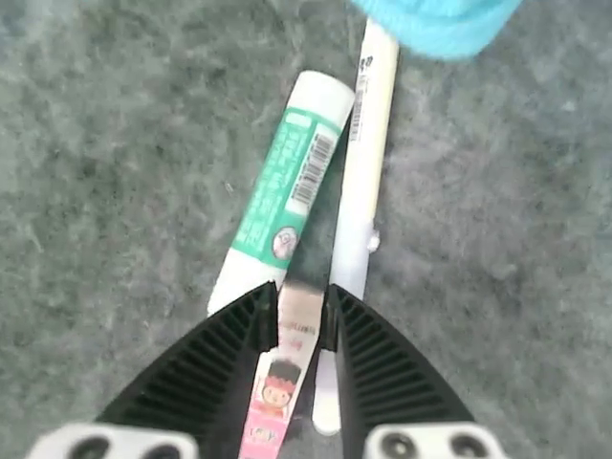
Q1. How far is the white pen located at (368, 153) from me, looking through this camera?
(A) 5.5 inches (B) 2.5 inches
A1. A

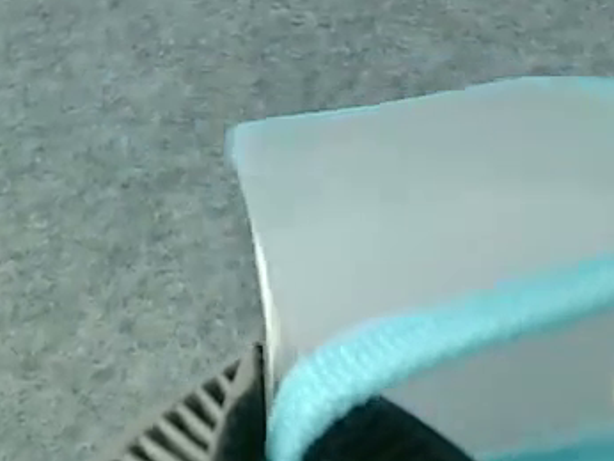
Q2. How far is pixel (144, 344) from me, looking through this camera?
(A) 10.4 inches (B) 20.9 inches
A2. A

